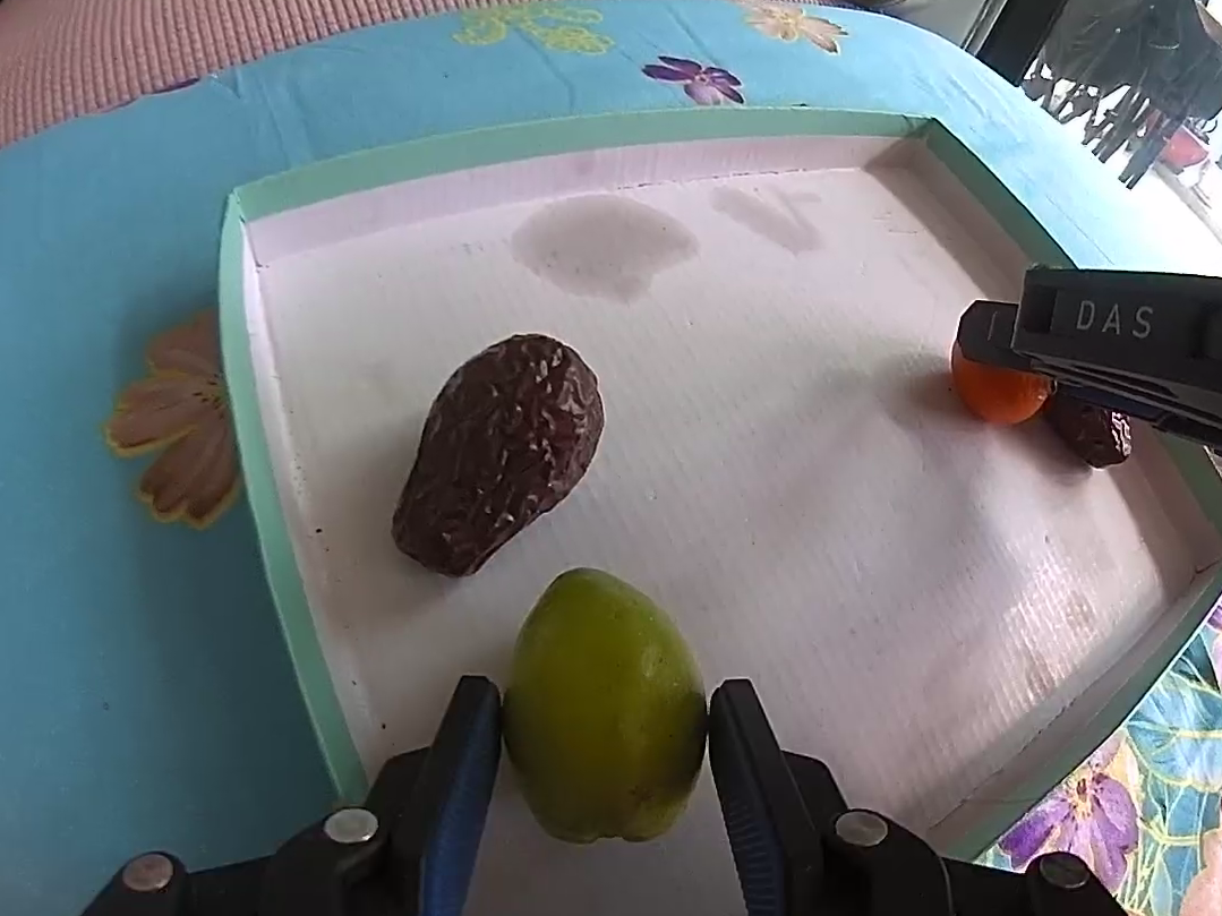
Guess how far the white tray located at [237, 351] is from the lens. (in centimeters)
approximately 14.4 centimeters
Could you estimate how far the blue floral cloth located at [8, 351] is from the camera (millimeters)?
approximately 165 millimeters
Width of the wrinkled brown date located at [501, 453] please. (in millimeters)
approximately 35 millimeters
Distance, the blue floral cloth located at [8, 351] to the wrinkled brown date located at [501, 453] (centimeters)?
approximately 18.3 centimeters
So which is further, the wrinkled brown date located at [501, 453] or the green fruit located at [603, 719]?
the wrinkled brown date
